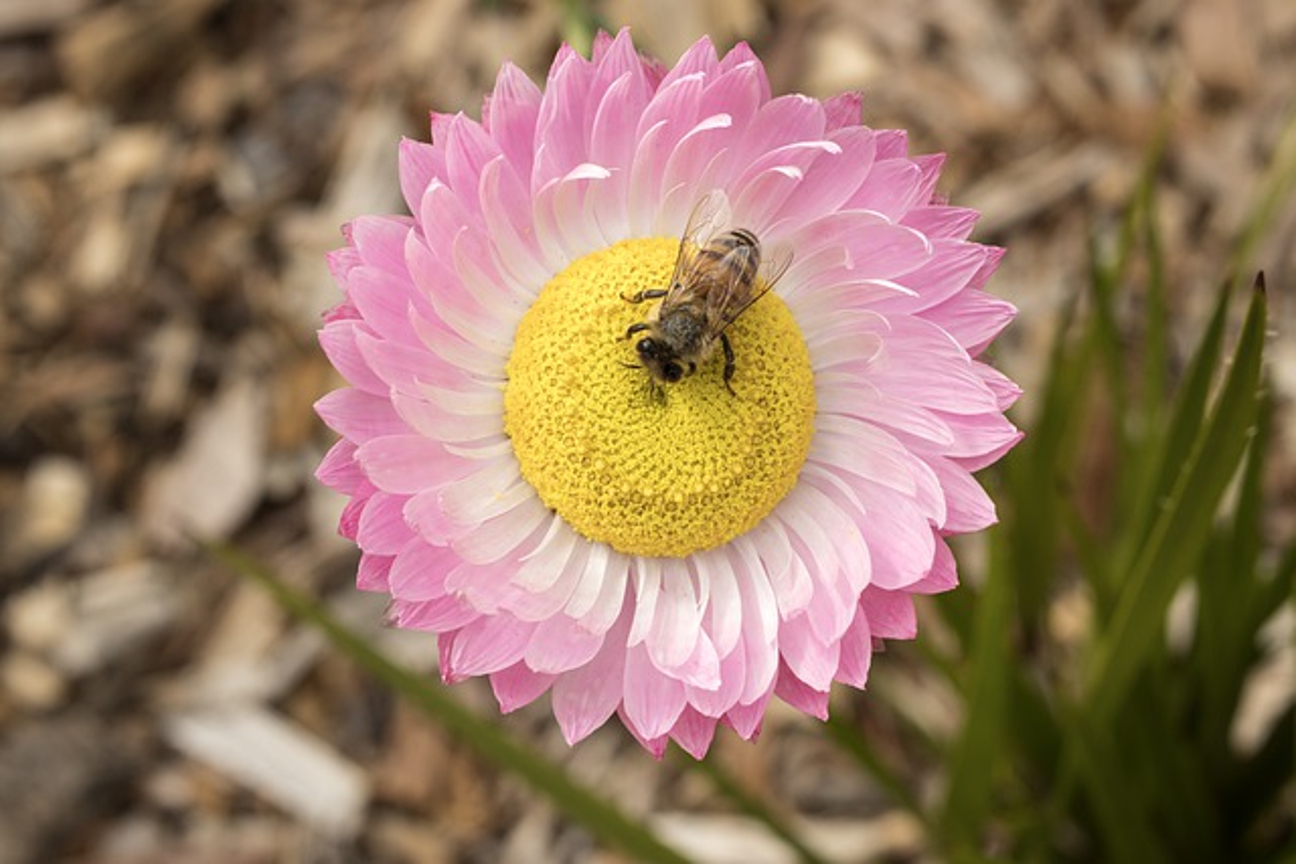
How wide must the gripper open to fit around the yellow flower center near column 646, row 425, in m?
approx. 0.023 m
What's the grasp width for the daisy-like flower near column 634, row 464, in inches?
approx. 2.0 in
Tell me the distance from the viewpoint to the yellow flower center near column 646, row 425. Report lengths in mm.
approx. 170 mm
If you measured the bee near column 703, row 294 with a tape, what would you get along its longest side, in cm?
approx. 1.3 cm
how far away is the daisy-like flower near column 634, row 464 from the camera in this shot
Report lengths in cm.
approx. 16.9 cm
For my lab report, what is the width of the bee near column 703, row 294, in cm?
approx. 0.6 cm
